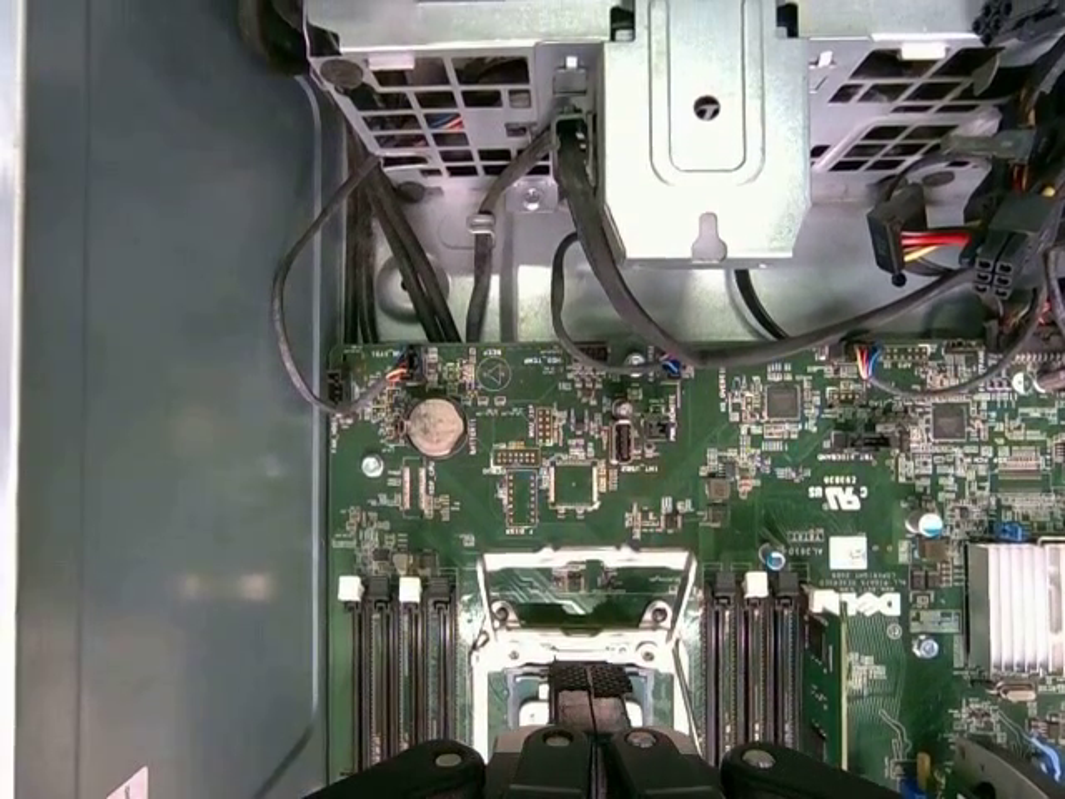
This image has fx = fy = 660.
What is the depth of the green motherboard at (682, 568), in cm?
22.9
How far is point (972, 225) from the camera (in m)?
0.181
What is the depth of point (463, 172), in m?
0.239
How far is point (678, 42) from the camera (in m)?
0.155
